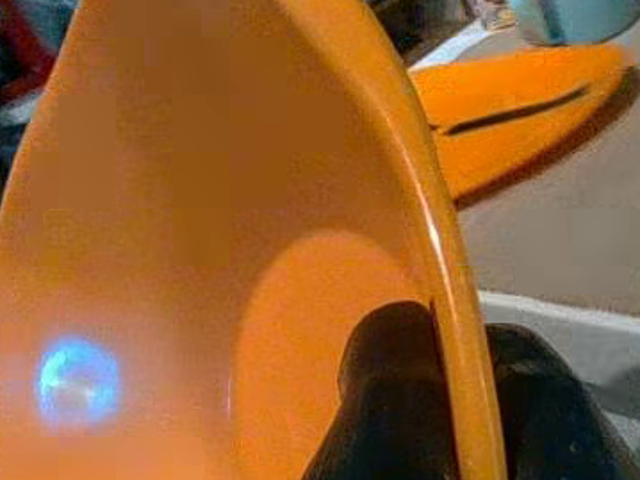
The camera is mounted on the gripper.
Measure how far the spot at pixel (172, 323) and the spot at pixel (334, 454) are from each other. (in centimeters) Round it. 13 cm
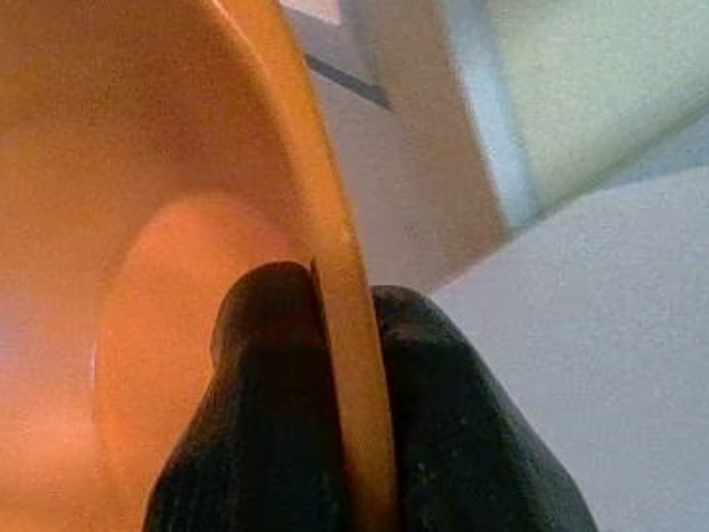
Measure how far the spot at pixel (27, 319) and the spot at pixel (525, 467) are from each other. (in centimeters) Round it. 14 cm
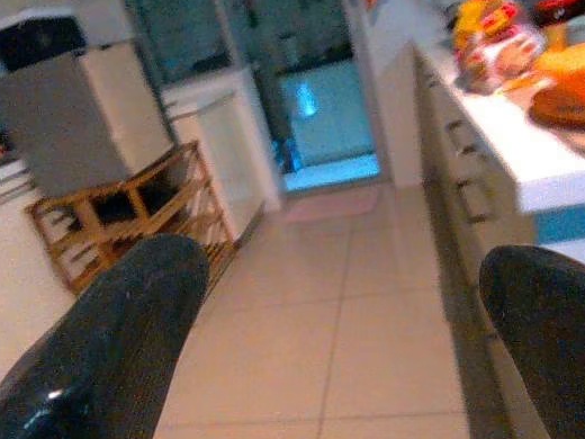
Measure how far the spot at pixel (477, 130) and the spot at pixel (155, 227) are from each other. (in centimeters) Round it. 124 cm
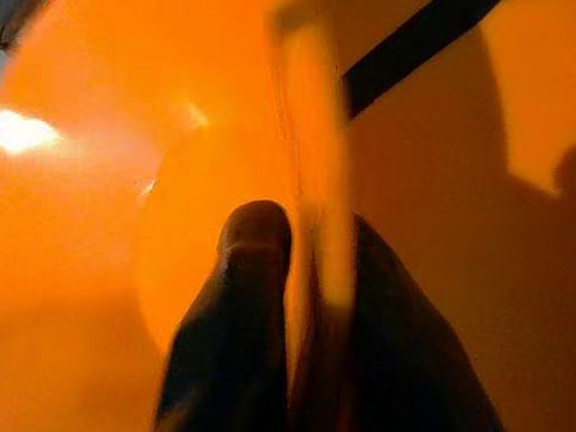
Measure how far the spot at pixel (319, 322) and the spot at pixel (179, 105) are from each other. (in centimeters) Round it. 12 cm
